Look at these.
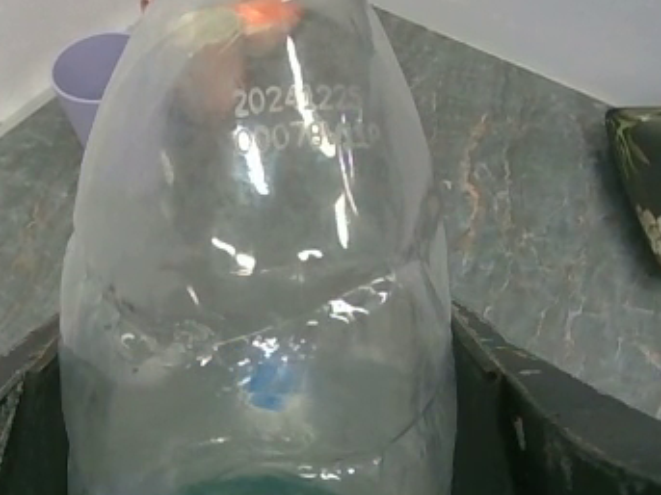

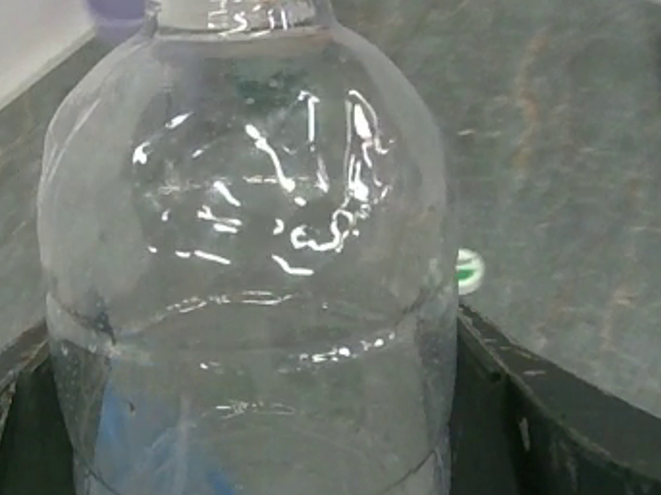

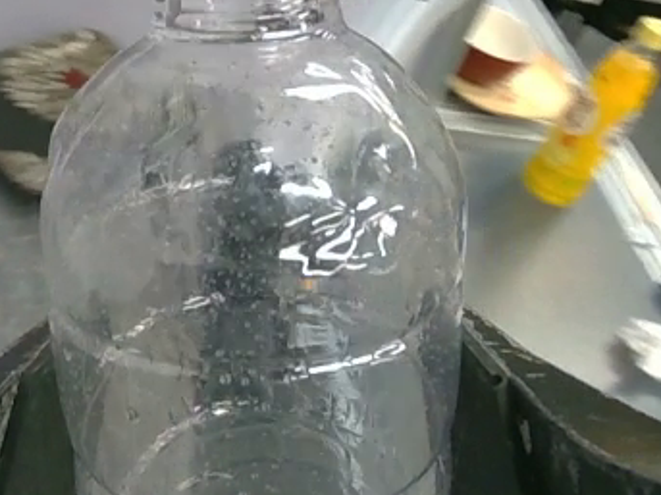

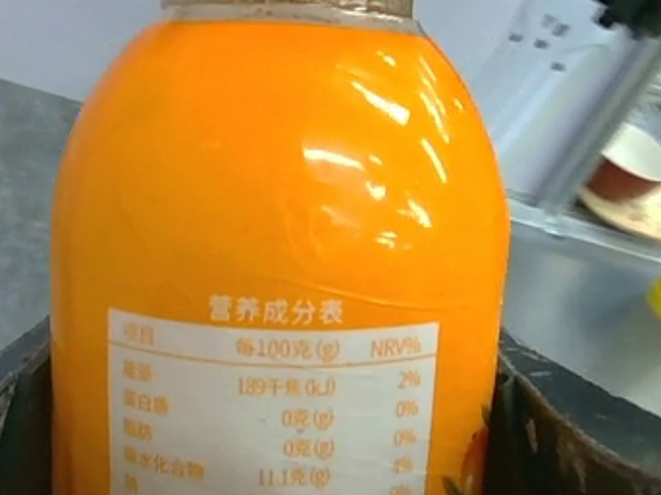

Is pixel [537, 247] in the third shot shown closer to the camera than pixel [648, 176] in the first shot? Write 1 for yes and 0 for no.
0
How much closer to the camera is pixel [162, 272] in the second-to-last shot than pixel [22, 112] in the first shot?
0.655 meters
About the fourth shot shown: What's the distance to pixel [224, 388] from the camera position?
0.081 meters
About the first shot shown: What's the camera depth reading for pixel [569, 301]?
0.616 meters
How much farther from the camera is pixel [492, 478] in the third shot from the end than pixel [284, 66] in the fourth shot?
0.024 meters
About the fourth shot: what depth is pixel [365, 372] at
0.083 meters
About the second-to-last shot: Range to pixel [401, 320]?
0.092 meters
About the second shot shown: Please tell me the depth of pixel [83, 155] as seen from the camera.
0.091 meters
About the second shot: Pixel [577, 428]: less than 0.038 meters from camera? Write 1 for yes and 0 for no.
0
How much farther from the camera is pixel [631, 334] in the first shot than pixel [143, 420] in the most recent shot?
0.513 meters
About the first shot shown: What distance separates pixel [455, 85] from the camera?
0.767 meters
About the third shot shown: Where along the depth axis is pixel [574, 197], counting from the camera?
0.850 meters
